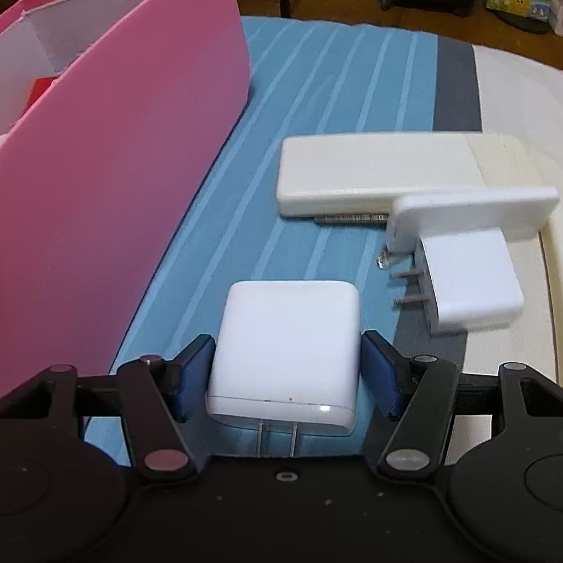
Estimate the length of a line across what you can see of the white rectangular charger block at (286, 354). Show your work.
True span ~ 4.4 cm
Endpoints: (216, 351), (358, 359)
Span in the image = sqrt((358 - 216)**2 + (359 - 351)**2) = 142 px
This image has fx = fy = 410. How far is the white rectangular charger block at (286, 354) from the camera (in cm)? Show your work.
Distance from the camera = focal length * true span / span in the image = 410 * 4.4 / 142 = 12.7 cm
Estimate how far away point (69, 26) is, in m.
0.26
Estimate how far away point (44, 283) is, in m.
0.13
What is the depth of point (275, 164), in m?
0.23
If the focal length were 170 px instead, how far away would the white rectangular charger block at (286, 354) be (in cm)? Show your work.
Distance from the camera = focal length * true span / span in the image = 170 * 4.4 / 142 = 5.3 cm
